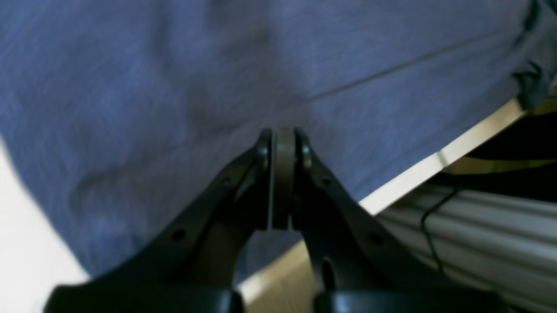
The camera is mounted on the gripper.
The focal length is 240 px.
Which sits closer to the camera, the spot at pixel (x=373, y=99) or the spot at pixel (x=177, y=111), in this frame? The spot at pixel (x=177, y=111) is closer.
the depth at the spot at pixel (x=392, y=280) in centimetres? Somewhere near 5.2 centimetres.
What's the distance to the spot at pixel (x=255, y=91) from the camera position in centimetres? Somewhere near 16.1 centimetres.
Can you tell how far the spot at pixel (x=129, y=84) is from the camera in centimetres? The camera is 13.5 centimetres from the spot at pixel (x=129, y=84).
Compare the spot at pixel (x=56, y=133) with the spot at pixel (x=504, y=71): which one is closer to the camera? Going with the spot at pixel (x=56, y=133).
